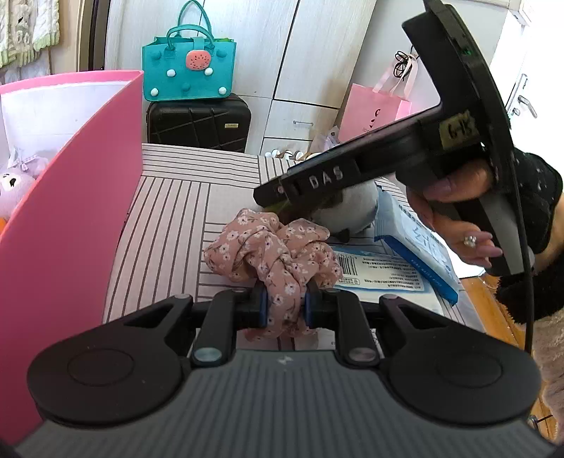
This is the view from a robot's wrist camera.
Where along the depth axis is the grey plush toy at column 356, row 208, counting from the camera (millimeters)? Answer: Estimated at 225 mm.
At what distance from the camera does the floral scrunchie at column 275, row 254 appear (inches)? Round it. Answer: 5 in from the camera.
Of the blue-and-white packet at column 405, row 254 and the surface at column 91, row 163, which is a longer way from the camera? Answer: The more distant is the blue-and-white packet at column 405, row 254.
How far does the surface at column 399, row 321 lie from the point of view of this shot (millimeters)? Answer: The surface at column 399, row 321 sits about 76 mm away.
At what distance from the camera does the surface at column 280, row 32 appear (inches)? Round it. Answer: About 33 in from the camera.
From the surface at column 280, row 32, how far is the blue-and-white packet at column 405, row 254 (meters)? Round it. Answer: ~0.98 m
